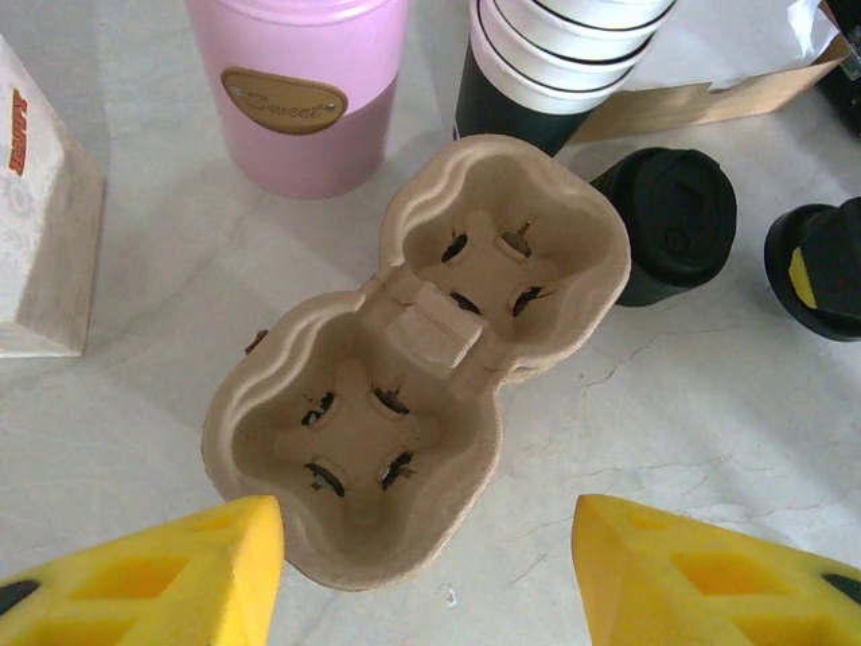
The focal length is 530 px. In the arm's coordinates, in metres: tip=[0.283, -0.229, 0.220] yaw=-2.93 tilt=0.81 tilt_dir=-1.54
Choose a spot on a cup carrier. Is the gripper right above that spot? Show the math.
Cup carrier: pixel (419, 365)
Going straight down, the gripper lands at: (363, 518)
Gap right in the picture ~ 0.019 m
Gap up in the picture ~ 0.061 m
Picture right, in the arm's axes = (cos(yaw), sin(yaw)) = (cos(-2.93), sin(-2.93)) = (-0.978, -0.210)
Picture up, in the arm's axes = (-sin(yaw), cos(yaw)) = (0.210, -0.978)
Move = gap right * picture right + gap up * picture up = 0.019 * (-0.978, -0.210) + 0.061 * (0.210, -0.978) = (-0.006, -0.064) m
Target = tip + move = (0.283, -0.229) + (-0.006, -0.064) = (0.277, -0.293) m
Length of the move = sqrt((-0.006)**2 + (-0.064)**2) = 0.064 m
Lined up (within 0.02 m)? 0.064 >= 0.02, so no
